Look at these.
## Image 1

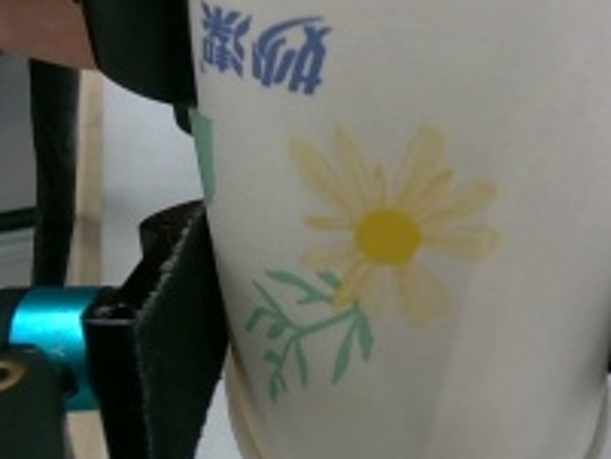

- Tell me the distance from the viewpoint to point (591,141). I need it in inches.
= 3
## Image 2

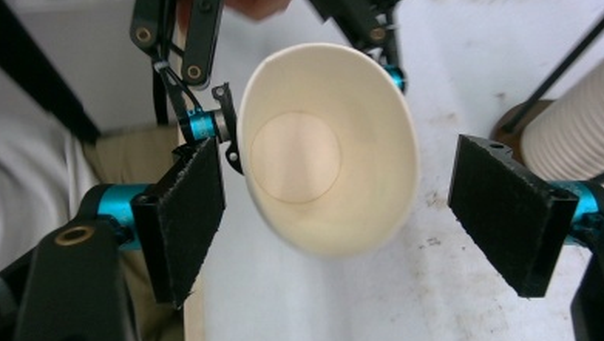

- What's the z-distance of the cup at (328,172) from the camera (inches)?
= 6
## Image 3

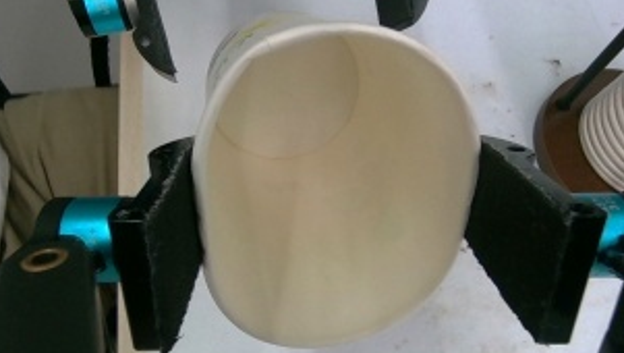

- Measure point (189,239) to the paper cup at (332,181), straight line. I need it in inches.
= 3
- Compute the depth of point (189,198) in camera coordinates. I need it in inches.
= 4
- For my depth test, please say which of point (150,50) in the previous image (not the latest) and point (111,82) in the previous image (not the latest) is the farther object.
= point (111,82) in the previous image (not the latest)
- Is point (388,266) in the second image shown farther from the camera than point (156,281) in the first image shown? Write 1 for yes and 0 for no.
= 1
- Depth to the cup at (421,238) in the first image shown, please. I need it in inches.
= 3
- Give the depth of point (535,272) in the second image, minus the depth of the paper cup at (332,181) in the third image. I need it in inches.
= -3
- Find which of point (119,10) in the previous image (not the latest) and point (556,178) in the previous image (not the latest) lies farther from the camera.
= point (119,10) in the previous image (not the latest)
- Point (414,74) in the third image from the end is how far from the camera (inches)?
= 3
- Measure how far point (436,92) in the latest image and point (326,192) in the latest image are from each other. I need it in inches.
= 2
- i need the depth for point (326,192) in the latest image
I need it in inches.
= 6
